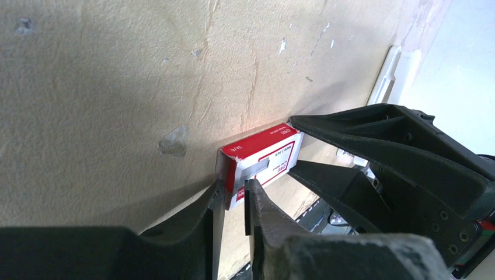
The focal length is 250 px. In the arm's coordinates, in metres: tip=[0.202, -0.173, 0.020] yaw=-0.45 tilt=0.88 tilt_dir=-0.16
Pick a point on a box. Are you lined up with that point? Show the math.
Box: at (258, 157)
Going straight down, the gripper lands at: (235, 183)
Error right in the image ≈ 0.019 m
Error up in the image ≈ 0.008 m
Image right, in the arm's axes = (cos(yaw), sin(yaw)) = (cos(-0.45), sin(-0.45)) = (0.900, -0.435)
Image up, in the arm's axes = (-sin(yaw), cos(yaw)) = (0.435, 0.900)
Move = error right × image right + error up × image up = 0.019 × (0.900, -0.435) + 0.008 × (0.435, 0.900) = (0.021, -0.001) m
Goal = tip + move = (0.202, -0.173) + (0.021, -0.001) = (0.223, -0.174) m
Distance to move = √(0.021² + (-0.001)²) = 0.021 m
Lined up (within 0.02 m)? 0.021 ≥ 0.02, so no
